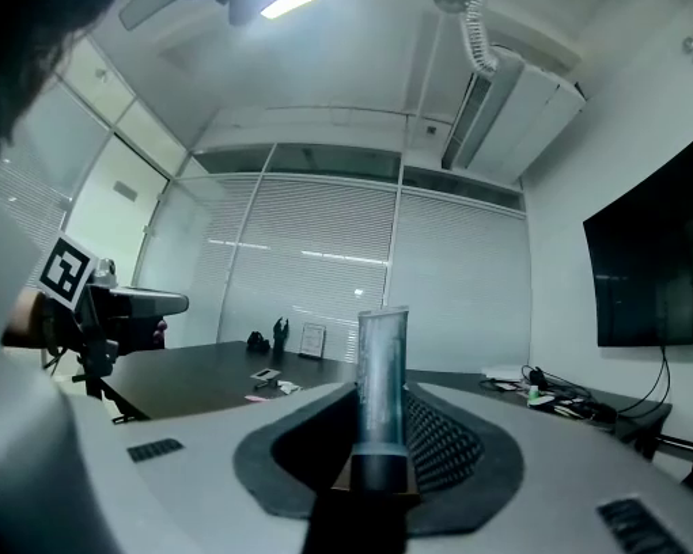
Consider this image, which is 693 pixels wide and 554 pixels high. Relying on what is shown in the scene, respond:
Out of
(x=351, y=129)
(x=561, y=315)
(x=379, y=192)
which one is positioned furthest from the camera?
(x=351, y=129)

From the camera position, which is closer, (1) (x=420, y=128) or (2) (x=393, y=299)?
(2) (x=393, y=299)

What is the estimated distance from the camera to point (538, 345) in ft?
3.803

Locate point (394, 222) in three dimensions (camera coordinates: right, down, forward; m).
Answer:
(0.388, -0.455, 1.617)

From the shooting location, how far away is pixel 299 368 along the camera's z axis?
3.568 feet

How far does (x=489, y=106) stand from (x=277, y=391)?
6.955 feet

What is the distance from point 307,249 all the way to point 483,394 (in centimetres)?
154.5

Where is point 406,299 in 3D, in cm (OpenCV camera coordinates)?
(45.1, 16.9, 148.3)

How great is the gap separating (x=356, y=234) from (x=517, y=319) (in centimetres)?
152.8

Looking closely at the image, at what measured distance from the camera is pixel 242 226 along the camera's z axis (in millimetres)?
1762

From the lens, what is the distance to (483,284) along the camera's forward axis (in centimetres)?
143.0

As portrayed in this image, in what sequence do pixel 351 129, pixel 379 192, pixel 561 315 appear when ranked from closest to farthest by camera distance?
pixel 561 315 < pixel 379 192 < pixel 351 129

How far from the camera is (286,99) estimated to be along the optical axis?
2.071 meters

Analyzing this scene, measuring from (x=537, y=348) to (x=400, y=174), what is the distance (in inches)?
75.55

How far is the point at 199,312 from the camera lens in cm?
164.5

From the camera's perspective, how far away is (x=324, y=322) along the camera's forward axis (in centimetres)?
151.6

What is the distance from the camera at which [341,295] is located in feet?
5.078

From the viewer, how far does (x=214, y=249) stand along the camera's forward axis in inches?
69.36

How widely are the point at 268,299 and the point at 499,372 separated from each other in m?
1.756

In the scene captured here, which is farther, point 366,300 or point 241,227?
point 241,227

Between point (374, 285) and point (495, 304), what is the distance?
1.007m

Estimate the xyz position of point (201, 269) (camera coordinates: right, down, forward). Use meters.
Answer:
(-1.332, -0.072, 1.734)
